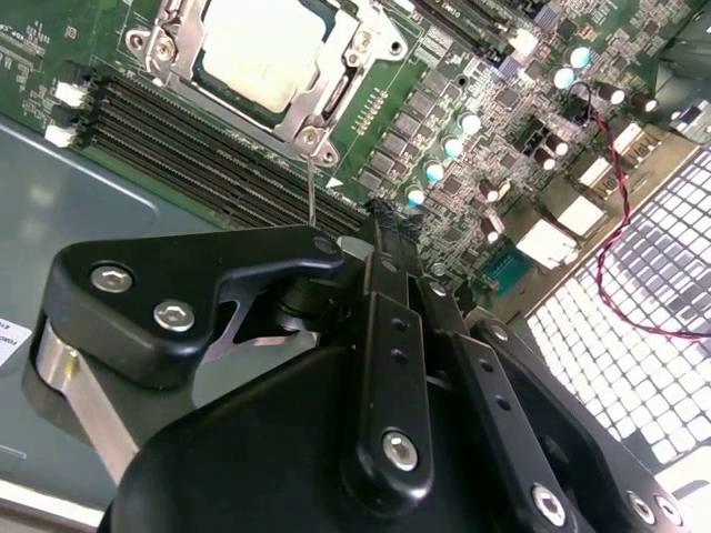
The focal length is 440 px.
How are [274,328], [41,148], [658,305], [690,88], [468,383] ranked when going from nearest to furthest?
[468,383]
[274,328]
[658,305]
[690,88]
[41,148]

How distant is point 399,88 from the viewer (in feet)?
0.630

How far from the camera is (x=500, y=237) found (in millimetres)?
229

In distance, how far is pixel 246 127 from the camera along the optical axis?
0.200m

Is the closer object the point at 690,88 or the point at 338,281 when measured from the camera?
the point at 338,281

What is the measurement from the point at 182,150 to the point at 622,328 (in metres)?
0.201

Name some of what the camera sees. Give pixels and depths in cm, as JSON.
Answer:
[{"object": "cpu cover", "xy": [333, 96], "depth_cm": 19.0}]

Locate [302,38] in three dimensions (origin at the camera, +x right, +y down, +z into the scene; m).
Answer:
(-0.020, -0.091, 0.176)

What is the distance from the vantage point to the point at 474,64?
186 millimetres

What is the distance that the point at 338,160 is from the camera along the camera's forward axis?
20.9cm

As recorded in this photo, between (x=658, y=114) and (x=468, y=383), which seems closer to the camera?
(x=468, y=383)

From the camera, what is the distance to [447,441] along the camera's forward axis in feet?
0.251

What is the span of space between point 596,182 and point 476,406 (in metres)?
0.159

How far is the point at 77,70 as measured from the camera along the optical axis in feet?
0.573

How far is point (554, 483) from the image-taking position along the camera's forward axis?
68mm

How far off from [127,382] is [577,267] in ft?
0.611

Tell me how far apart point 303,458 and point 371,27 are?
0.560 feet

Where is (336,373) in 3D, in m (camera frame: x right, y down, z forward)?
(-0.003, 0.020, 0.081)
